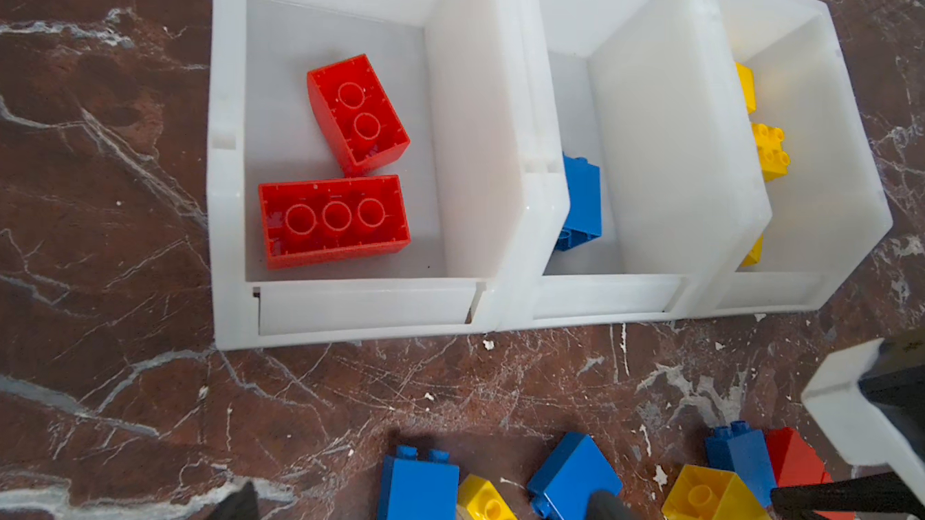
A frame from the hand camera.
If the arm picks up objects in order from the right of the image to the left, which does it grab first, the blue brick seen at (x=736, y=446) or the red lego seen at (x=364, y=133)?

the blue brick

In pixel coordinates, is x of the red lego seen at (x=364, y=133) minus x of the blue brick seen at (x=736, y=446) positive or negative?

negative

